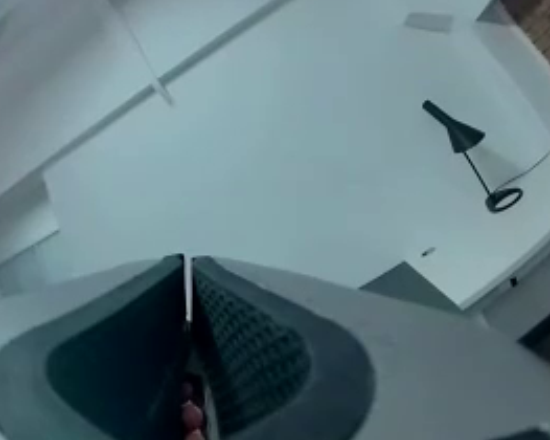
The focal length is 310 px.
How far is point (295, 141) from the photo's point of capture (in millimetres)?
1393

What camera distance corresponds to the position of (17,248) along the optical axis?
267.4 centimetres

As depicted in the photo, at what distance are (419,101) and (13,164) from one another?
2301 millimetres

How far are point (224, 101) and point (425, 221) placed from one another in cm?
102.7

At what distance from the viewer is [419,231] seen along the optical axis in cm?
136.9

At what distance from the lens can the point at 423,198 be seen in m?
1.351

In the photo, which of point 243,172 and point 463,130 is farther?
point 243,172

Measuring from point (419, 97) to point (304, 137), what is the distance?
533 mm

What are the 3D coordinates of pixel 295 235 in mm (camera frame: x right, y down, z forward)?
(89, 67, 1433)

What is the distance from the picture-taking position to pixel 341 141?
1.370 metres

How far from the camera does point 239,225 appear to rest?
1.462 metres

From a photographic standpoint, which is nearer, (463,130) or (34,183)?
(463,130)

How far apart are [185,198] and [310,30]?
1004mm

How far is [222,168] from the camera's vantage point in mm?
1447

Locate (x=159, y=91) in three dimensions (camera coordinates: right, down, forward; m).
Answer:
(-0.559, -0.617, 1.402)

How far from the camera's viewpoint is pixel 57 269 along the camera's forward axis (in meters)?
2.708

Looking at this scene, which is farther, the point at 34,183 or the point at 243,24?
the point at 34,183

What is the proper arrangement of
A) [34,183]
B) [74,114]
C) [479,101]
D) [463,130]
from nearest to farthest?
1. [463,130]
2. [479,101]
3. [74,114]
4. [34,183]

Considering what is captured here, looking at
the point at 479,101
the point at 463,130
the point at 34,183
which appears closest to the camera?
the point at 463,130

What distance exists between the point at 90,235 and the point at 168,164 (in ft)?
2.006

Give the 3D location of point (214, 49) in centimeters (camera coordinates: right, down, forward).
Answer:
(-27.6, -82.8, 138.7)

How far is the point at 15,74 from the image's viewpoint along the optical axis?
152.6cm

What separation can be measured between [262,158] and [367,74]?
0.600 m
